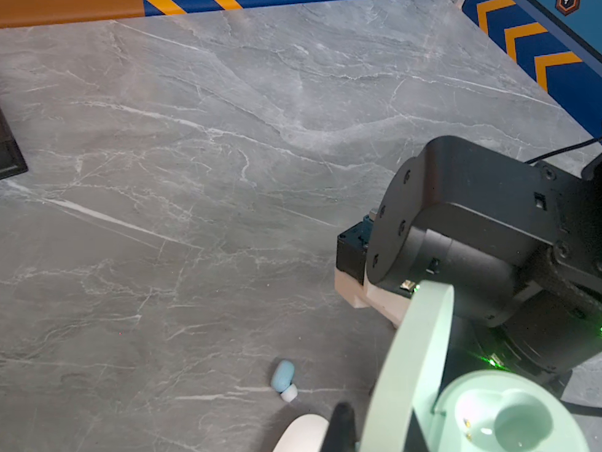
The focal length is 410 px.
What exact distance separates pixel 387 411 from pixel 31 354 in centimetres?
32.1

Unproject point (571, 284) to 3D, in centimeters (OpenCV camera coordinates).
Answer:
(9.9, 2.0, 13.8)

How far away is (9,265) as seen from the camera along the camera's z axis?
1.188 ft

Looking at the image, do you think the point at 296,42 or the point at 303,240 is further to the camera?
the point at 296,42

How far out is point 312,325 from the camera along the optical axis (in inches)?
14.47

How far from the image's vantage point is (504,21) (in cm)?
72.4

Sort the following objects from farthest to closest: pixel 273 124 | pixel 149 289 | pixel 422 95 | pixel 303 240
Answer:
pixel 422 95 → pixel 273 124 → pixel 303 240 → pixel 149 289

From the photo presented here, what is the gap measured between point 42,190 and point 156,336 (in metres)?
0.162

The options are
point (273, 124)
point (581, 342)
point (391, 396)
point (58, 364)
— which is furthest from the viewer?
point (273, 124)

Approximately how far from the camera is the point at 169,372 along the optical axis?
33.6cm

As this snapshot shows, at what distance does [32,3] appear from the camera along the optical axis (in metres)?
0.514

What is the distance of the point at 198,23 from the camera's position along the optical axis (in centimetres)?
56.0

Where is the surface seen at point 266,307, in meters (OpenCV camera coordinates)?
(-0.025, 0.064, 0.370)

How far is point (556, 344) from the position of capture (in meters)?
0.166

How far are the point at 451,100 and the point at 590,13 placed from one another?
0.298 m

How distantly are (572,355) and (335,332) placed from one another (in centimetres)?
22.0

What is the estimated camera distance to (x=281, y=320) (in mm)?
367

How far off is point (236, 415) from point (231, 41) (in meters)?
0.424

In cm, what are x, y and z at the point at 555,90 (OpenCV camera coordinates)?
(47.0, -23.3, 67.6)

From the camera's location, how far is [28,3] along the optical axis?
1.679 feet

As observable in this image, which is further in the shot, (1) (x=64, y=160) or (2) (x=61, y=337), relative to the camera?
(1) (x=64, y=160)

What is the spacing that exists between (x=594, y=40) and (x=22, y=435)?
0.826 metres
